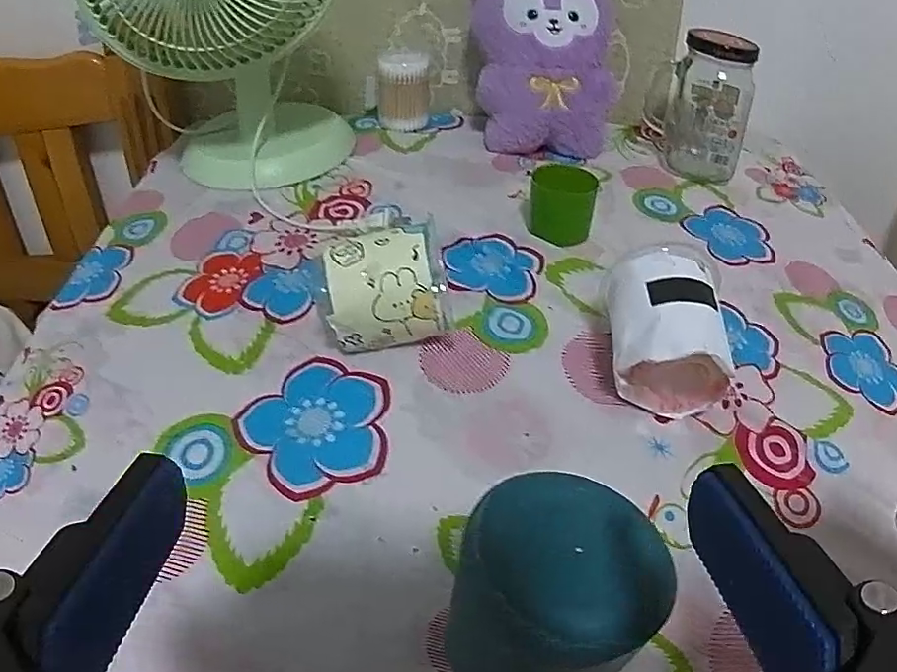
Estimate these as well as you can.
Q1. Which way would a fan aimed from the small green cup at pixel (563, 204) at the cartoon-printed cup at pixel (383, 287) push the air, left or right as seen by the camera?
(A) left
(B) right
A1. A

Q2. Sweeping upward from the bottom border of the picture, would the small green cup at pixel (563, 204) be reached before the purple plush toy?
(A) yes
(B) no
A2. A

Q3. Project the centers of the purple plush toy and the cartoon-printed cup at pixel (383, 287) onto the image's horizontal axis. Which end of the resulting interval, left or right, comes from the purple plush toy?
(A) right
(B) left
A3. A

